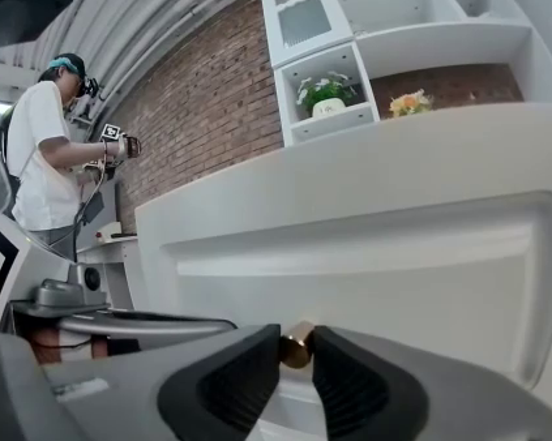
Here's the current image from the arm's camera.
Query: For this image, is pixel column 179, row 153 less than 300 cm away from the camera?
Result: Yes
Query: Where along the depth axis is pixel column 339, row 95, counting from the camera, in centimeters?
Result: 57.7 cm
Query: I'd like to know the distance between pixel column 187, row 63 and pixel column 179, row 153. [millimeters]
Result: 807 mm
